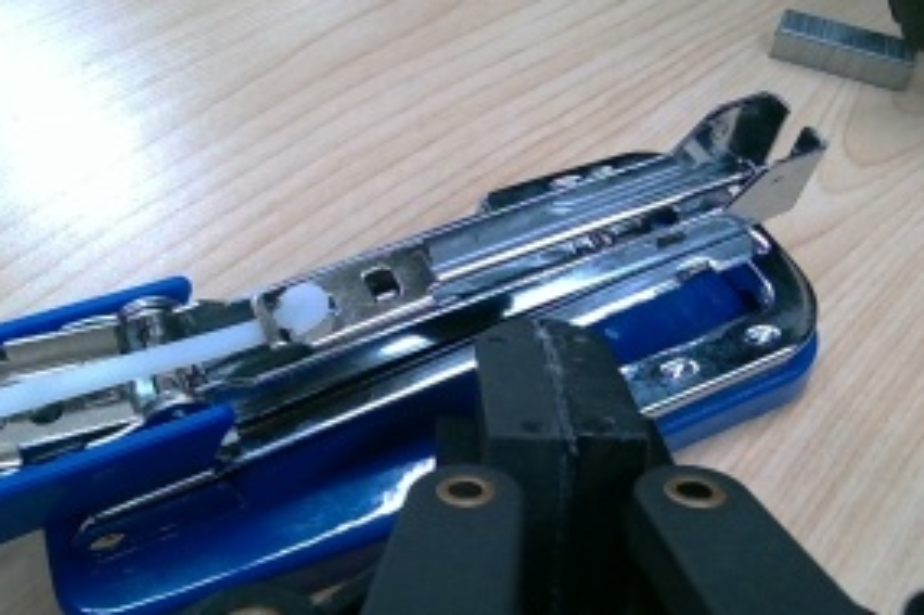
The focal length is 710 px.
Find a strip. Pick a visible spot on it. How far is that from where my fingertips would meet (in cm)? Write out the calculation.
Where the fingertips would meet: pixel (525, 418), depth ≈ 11.4 cm
Strip: pixel (844, 47), depth ≈ 18.8 cm
Ahead = object depth - fingertip depth = 18.8 - 11.4 = 7.4 cm
Right of the fingertips ≈ 9.2 cm
Down from the fingertips ≈ -9.5 cm
Straight-line distance = sqrt(ahead^2 + right^2 + down^2) = sqrt(7.4^2 + 9.2^2 + (-9.5)^2) = 15.2 cm
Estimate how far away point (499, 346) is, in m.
0.09
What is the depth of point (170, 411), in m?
0.09
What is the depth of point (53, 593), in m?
0.10
